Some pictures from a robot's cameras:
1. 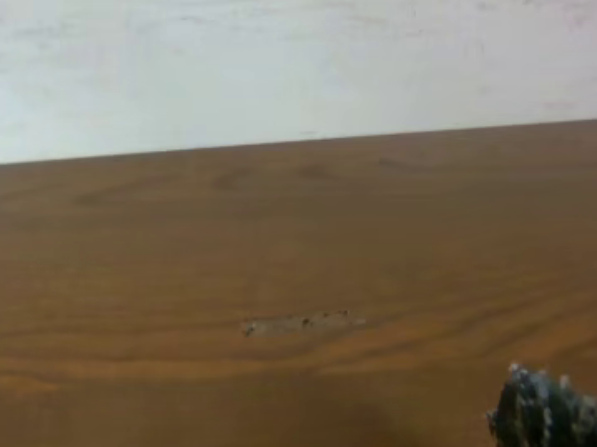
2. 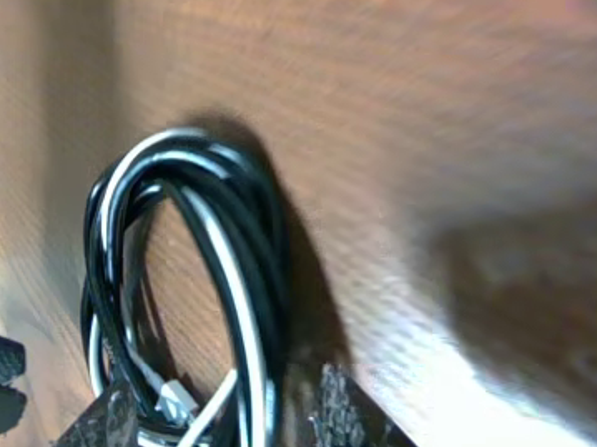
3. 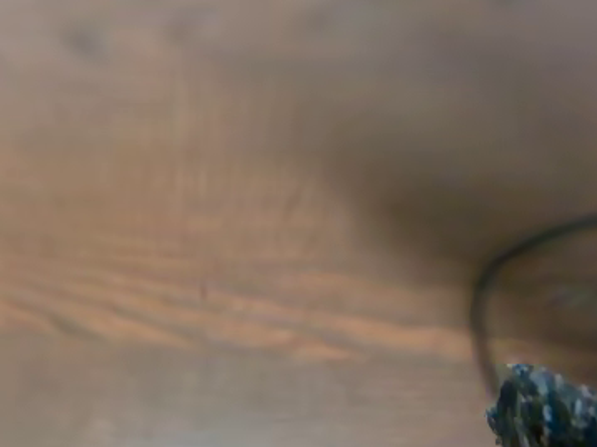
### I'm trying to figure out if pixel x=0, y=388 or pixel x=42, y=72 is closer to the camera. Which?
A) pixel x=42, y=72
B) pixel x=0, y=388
B) pixel x=0, y=388

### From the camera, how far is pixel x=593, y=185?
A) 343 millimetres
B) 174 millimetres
A) 343 millimetres

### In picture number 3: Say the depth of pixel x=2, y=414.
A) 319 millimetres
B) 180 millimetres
A) 319 millimetres

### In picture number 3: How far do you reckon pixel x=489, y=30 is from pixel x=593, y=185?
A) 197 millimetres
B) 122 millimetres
B) 122 millimetres

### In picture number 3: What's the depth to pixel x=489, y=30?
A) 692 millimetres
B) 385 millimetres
B) 385 millimetres

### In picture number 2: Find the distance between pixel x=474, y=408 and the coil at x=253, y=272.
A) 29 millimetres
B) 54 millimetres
B) 54 millimetres

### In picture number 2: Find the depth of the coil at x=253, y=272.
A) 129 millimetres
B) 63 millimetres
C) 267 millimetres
A) 129 millimetres

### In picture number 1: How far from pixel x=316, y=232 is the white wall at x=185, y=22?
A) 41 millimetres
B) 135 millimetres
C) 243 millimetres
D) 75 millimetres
C) 243 millimetres

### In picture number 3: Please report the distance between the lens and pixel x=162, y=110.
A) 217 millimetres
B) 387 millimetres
B) 387 millimetres

